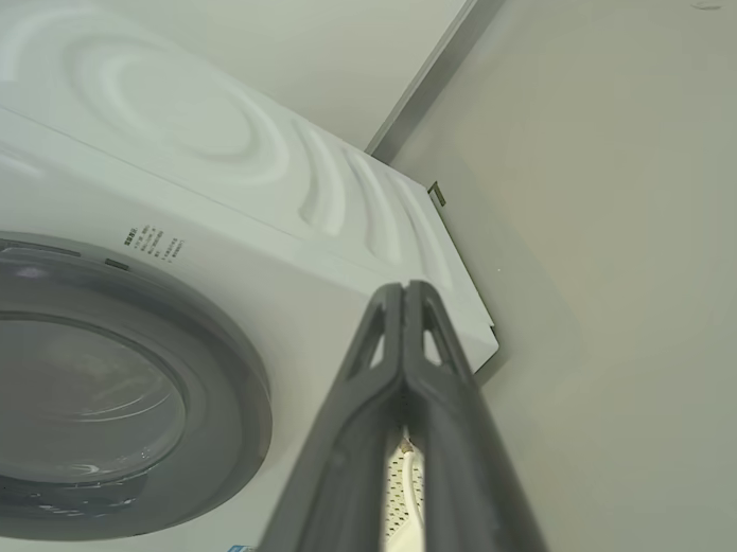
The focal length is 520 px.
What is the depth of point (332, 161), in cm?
75.4
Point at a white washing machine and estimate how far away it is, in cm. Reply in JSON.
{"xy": [68, 249], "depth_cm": 43.3}
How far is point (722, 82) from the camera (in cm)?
57.5
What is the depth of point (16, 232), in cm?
42.7
